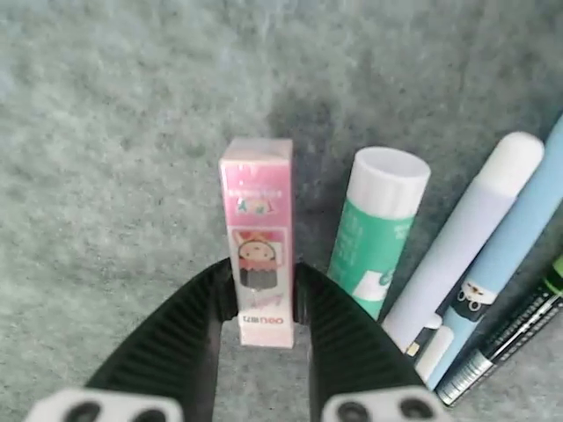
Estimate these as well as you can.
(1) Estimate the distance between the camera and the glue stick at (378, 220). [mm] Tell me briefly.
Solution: Somewhere near 108 mm.
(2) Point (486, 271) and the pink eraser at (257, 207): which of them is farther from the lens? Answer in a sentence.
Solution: Point (486, 271) is the farther one.
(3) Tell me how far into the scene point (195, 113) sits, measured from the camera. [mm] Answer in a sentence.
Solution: That's 118 mm.
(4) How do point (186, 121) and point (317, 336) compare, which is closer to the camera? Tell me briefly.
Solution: Point (317, 336), I think.
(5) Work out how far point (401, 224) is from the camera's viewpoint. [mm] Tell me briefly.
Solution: Somewhere near 108 mm.
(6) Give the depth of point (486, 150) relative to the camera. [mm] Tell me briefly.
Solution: Roughly 116 mm.
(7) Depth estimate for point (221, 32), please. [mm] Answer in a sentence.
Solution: Its depth is about 107 mm.
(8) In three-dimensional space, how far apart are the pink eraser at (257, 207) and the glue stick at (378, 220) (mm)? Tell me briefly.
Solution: Straight line: 33 mm.
